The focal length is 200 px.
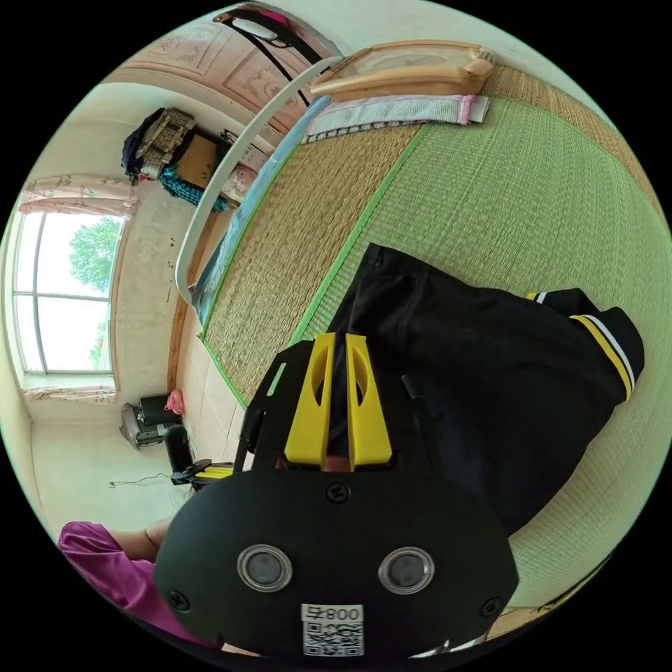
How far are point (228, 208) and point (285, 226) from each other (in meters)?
1.742

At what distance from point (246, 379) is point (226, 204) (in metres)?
1.822

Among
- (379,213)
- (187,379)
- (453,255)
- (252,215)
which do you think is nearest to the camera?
(453,255)

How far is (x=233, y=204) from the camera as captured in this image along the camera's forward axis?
1.351m

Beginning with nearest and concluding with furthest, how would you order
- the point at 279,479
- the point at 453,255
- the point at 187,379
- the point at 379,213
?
the point at 279,479 < the point at 453,255 < the point at 379,213 < the point at 187,379

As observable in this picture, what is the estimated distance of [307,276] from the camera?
27.5 cm

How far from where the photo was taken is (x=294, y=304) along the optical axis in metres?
0.287

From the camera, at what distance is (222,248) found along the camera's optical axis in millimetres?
420

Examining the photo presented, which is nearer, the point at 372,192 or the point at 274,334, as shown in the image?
the point at 372,192

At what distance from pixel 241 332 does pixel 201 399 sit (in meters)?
2.086

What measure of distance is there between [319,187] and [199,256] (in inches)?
90.93

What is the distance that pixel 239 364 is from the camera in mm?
357

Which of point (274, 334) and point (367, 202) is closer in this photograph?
point (367, 202)

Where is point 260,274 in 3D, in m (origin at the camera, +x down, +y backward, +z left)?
(-0.123, -0.330, 0.146)

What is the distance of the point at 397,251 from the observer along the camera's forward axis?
0.184 meters

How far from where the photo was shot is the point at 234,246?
1.254 ft

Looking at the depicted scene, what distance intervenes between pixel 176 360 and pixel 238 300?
2.865 m

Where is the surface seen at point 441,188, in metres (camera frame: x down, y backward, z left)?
(-0.177, -0.170, -0.117)

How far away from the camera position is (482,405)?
0.140 meters

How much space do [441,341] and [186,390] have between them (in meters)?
2.984

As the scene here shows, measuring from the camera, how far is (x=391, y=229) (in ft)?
0.673

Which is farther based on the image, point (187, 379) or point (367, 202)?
point (187, 379)

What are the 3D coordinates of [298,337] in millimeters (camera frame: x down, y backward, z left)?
(-6, -279, 61)
